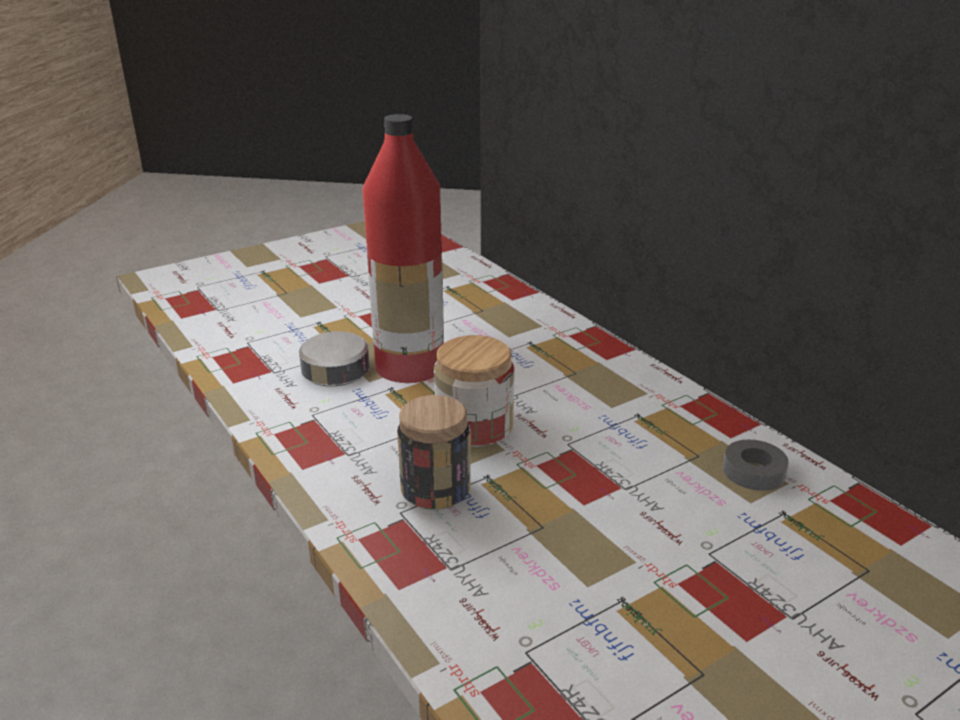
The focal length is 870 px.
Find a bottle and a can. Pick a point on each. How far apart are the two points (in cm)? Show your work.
Bottle: at (404, 257), depth ≈ 98.5 cm
Can: at (334, 358), depth ≈ 105.0 cm
Gap in the image plane ≈ 14.5 cm
Depth gap = 105.0 − 98.5 = 6.5 cm
Total distance = √(gap in the image plane² + depth gap²) = √(14.5² + 6.5²) = 15.9 cm
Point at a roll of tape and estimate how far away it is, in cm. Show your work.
Position in the image: (753, 473)
Edges: (724, 458), (786, 471)
Apparent span = √((786 − 724)² + (471 − 458)²) = 63 px
Real span ≈ 6.1 cm
Depth = focal length × real span / apparent span = 870 × 6.1 / 63 = 84.2 cm
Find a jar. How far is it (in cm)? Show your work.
Position in the image: (434, 452)
Edges: (432, 395), (436, 509)
Apparent span = √((436 − 432)² + (509 − 395)²) = 114 px
Real span ≈ 11.1 cm
Depth = focal length × real span / apparent span = 870 × 11.1 / 114 = 84.7 cm
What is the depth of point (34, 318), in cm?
322.1
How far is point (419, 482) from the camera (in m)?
0.839
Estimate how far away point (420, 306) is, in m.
1.021
